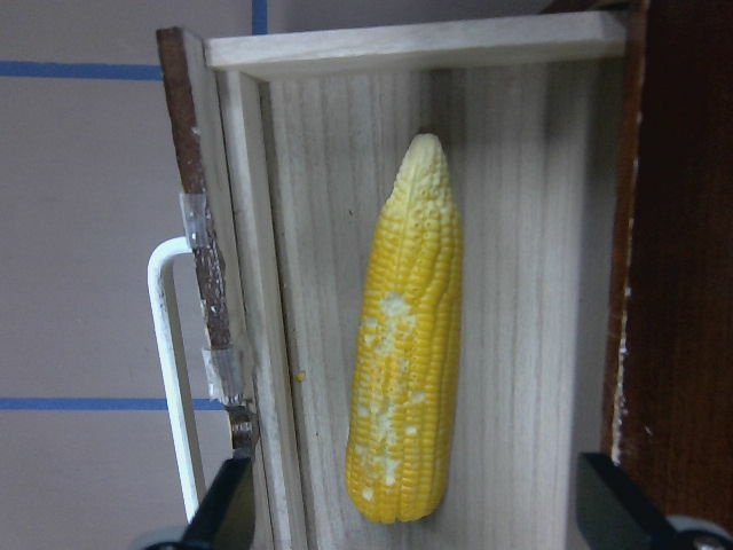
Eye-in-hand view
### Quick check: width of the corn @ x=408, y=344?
Around 0.046 m

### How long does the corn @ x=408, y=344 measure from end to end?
Around 0.183 m

